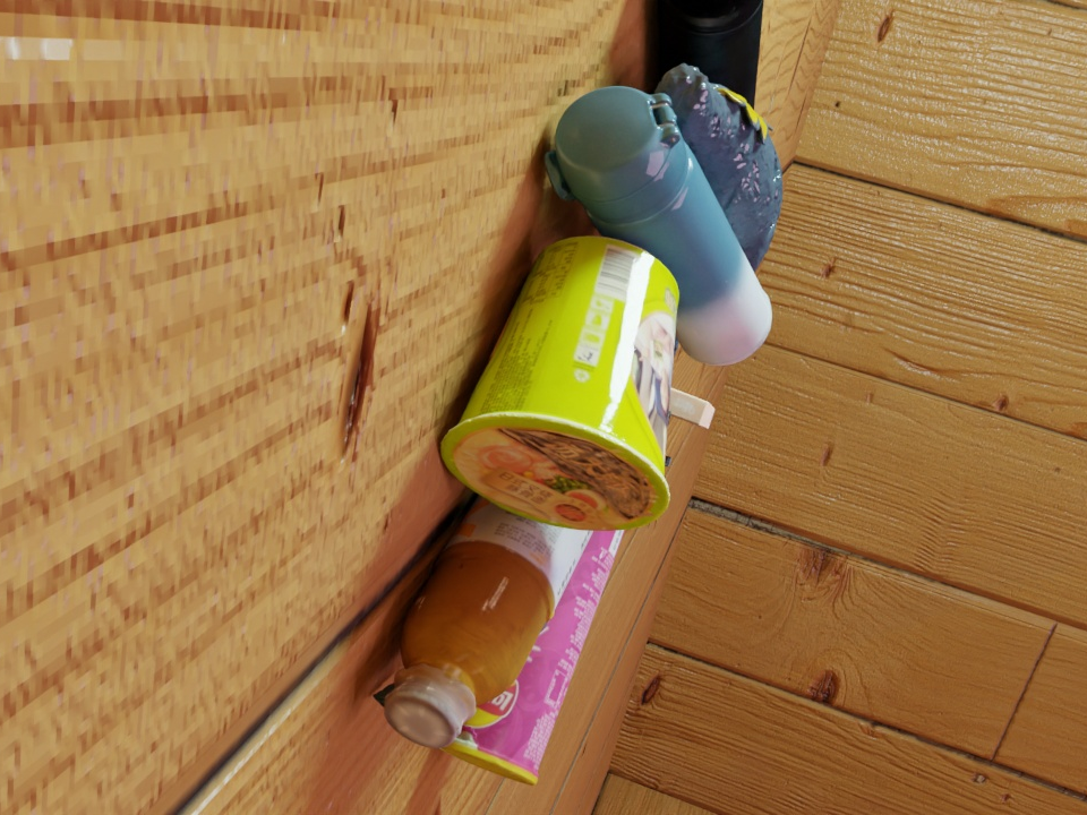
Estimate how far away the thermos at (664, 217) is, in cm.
58.0
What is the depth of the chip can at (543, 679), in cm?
73.8
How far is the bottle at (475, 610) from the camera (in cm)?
55.2
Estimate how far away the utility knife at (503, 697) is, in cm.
60.3
